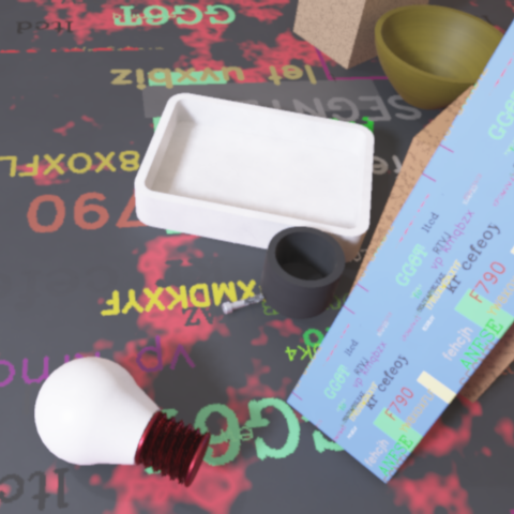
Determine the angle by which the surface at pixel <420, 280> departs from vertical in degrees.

~26 deg

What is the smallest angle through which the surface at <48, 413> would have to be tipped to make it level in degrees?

~48 deg

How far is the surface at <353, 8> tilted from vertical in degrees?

~0 deg

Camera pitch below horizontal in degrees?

~51 deg

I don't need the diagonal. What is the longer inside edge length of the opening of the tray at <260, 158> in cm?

~13 cm

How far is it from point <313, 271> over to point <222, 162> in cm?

~10 cm

